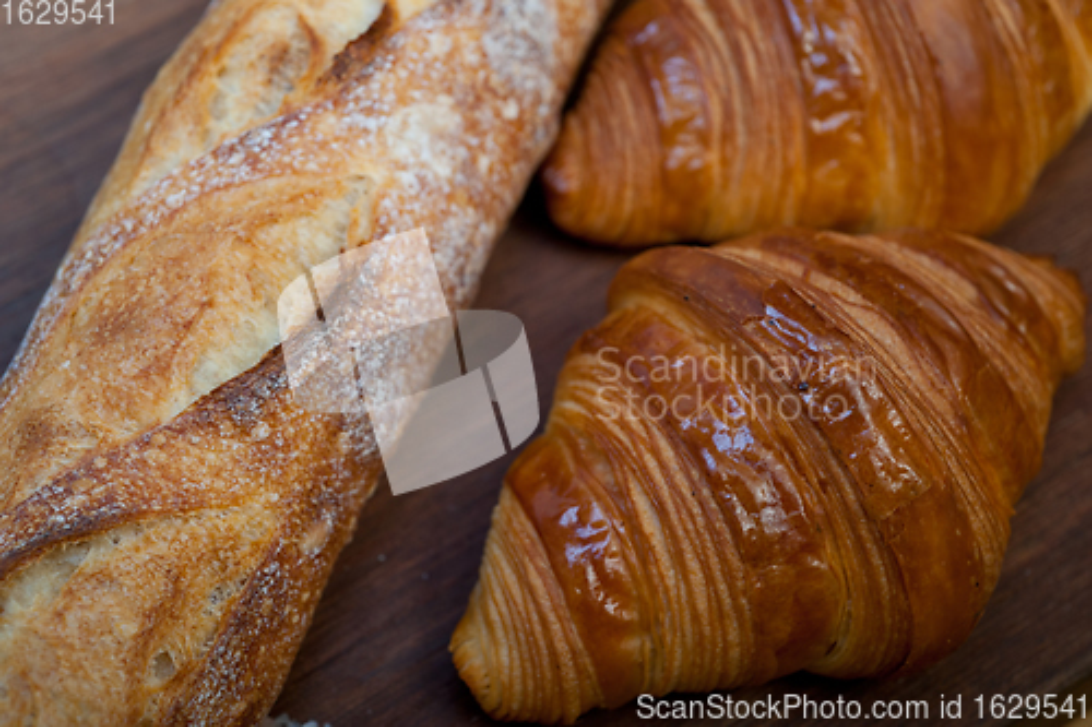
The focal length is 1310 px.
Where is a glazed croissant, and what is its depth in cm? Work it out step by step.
Position in the image: (772, 472)
Edge pixels: (457, 664), (1077, 284)
Size in pixels = √((1077 − 457)² + (664 − 284)²) = 727 px
Actual size ≈ 14.0 cm
Distance from the camera = focal length × actual size ÷ size in pixels = 1310 × 14.0 ÷ 727 = 25.2 cm
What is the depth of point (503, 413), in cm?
29.9
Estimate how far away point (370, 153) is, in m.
0.272
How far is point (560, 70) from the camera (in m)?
0.308
